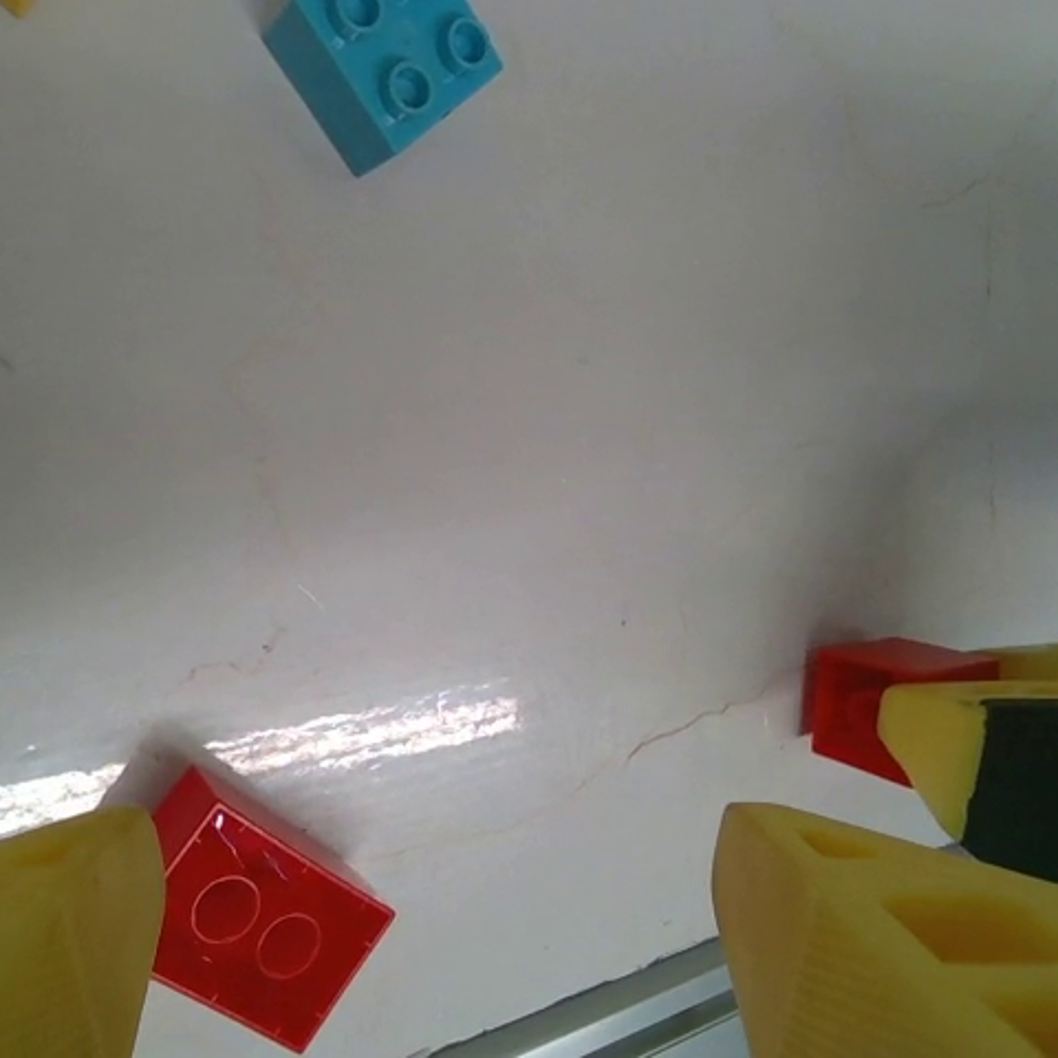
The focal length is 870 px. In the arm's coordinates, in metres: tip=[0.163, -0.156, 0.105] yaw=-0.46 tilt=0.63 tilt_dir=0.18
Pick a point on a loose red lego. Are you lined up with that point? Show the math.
Loose red lego: at (258, 933)
Spot straight below the gripper: (204, 669)
Gap right in the image ≈ 0.003 m
Gap up in the image ≈ -0.046 m
Image right, in the arm's axes = (cos(yaw), sin(yaw)) = (cos(-0.46), sin(-0.46)) = (0.896, -0.444)
Image up, in the arm's axes = (-sin(yaw), cos(yaw)) = (0.444, 0.896)
Move = gap right × image right + gap up × image up = 0.003 × (0.896, -0.444) + (-0.046) × (0.444, 0.896) = (-0.018, -0.043) m
Goal = tip + move = (0.163, -0.156) + (-0.018, -0.043) = (0.145, -0.199) m
Distance to move = √((-0.018)² + (-0.043)²) = 0.047 m
Lined up (within 0.02 m)? 0.047 ≥ 0.02, so no
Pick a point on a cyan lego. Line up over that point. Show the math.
Cyan lego: at (386, 76)
Spot straight below the gripper: (204, 669)
Gap right in the image ≈ 0.031 m
Gap up in the image ≈ 0.111 m
Image right, in the arm's axes = (cos(yaw), sin(yaw)) = (cos(-0.46), sin(-0.46)) = (0.896, -0.444)
Image up, in the arm's axes = (-sin(yaw), cos(yaw)) = (0.444, 0.896)
Move = gap right × image right + gap up × image up = 0.031 × (0.896, -0.444) + 0.111 × (0.444, 0.896) = (0.077, 0.086) m
Goal = tip + move = (0.163, -0.156) + (0.077, 0.086) = (0.240, -0.070) m
Distance to move = √(0.077² + 0.086²) = 0.115 m
Lined up already (within 0.02 m)? 0.115 ≥ 0.02, so no
